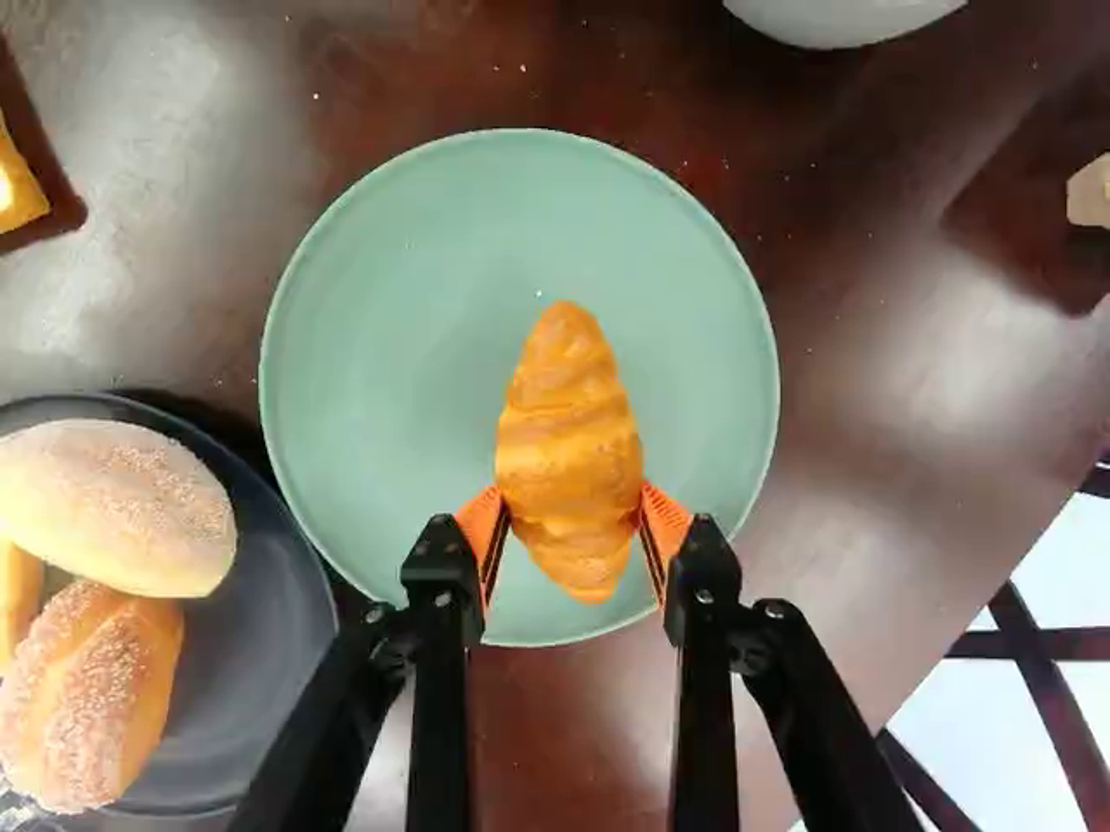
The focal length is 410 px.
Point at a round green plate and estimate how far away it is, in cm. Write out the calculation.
Position in the image: (410, 299)
Edges: (260, 407), (760, 296)
Size in the image = sqrt((760 - 260)**2 + (407 - 296)**2) = 512 px
Actual size ~ 24.6 cm
Distance = focal length * actual size / size in the image = 410 * 24.6 / 512 = 19.7 cm
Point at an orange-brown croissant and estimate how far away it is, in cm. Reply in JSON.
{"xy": [568, 467], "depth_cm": 16.0}
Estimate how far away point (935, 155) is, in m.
0.21
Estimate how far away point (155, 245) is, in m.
0.20
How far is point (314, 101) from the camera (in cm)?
19.2
